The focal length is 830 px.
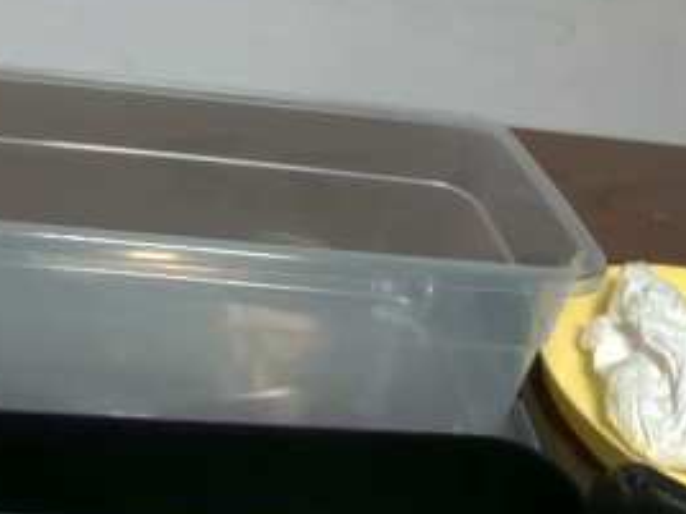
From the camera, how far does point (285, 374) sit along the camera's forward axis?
28.9 cm

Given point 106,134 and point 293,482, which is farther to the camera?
point 106,134

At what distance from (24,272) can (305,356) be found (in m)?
0.097

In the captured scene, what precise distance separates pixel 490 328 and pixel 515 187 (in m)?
0.084

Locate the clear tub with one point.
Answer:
(106, 246)

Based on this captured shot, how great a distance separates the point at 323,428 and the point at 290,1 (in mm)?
368

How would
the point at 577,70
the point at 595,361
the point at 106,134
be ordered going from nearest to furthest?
1. the point at 106,134
2. the point at 595,361
3. the point at 577,70

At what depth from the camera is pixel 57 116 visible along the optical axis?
1.131 feet

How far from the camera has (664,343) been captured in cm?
37.7

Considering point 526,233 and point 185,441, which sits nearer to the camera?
point 185,441

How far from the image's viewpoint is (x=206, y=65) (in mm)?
585

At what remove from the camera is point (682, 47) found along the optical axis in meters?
0.623

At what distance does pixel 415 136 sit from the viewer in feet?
1.233

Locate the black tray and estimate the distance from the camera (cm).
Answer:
[154, 502], 28.5 cm

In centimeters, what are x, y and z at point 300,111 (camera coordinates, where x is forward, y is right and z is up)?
(36.4, -1.9, 6.4)

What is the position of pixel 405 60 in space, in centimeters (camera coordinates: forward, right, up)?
(60.2, 4.3, 14.1)

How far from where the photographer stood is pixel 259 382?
0.951 feet

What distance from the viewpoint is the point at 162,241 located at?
24.4cm

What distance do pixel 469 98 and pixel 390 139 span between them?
0.267 m
